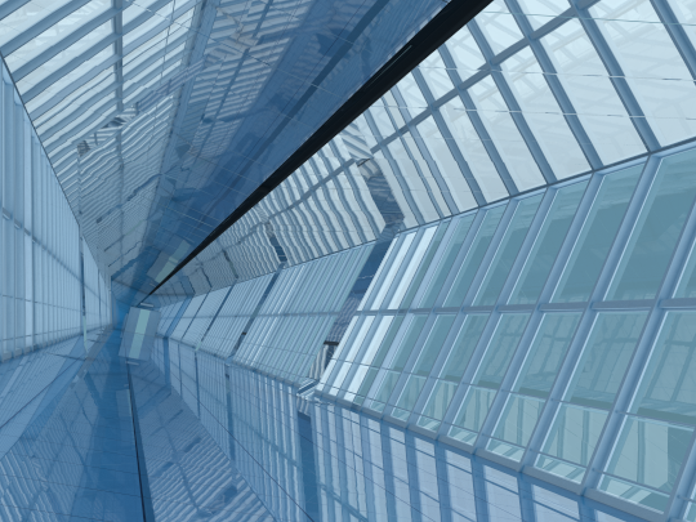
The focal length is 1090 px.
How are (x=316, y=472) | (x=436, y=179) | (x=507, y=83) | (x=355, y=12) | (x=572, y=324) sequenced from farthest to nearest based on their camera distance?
(x=572, y=324) → (x=436, y=179) → (x=507, y=83) → (x=316, y=472) → (x=355, y=12)

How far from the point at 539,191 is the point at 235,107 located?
294 inches

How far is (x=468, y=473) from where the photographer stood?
42.3 ft

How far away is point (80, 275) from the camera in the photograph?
24076mm

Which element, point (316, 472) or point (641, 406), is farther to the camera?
point (641, 406)

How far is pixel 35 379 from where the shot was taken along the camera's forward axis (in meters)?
15.0

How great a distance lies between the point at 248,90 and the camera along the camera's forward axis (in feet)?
43.2

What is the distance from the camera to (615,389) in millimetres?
33954

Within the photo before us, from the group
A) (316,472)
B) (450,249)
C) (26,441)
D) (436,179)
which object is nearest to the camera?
(26,441)

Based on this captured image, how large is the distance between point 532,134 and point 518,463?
430cm

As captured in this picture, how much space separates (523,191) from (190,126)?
21.7 feet

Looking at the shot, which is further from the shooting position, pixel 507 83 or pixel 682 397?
pixel 682 397

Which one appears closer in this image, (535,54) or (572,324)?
(535,54)

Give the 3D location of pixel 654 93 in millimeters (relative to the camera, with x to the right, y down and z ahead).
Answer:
(3175, -1704, 11085)

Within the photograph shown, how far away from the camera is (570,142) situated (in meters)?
14.4

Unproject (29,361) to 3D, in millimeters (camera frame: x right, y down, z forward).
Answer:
(-5193, 1518, 19141)

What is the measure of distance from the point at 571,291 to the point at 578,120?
22.7m

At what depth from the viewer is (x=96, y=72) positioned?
15741 millimetres

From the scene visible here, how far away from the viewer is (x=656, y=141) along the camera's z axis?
1424cm

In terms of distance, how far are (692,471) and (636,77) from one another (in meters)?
3.78

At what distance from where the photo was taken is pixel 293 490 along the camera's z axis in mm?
8309

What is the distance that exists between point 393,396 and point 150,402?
875cm

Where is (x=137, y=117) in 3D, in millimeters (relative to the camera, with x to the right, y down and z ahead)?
(-3433, -2341, 17995)
